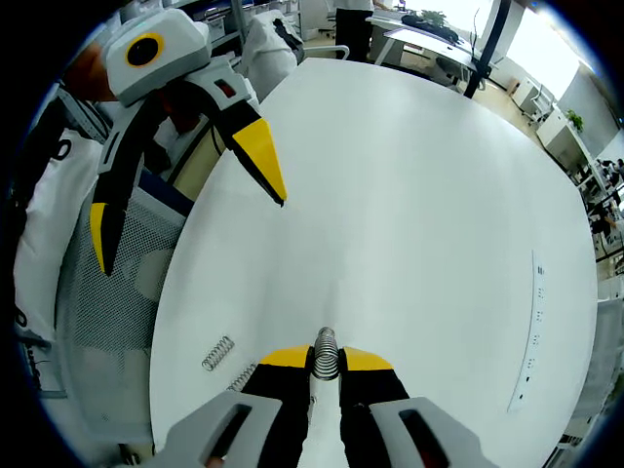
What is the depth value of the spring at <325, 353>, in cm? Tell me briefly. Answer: The range from the camera to the spring at <325, 353> is 10.2 cm.
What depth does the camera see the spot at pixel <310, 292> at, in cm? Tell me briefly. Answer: The spot at pixel <310, 292> lies at roughly 22.0 cm from the camera.
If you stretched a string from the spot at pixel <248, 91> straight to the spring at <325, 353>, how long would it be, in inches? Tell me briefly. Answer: The spot at pixel <248, 91> and the spring at <325, 353> sit about 6.2 in from each other.
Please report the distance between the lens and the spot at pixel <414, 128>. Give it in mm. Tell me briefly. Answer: Looking through the camera, the spot at pixel <414, 128> is about 293 mm away.
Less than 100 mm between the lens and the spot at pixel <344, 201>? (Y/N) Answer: N
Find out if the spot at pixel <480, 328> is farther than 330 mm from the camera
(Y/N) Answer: N
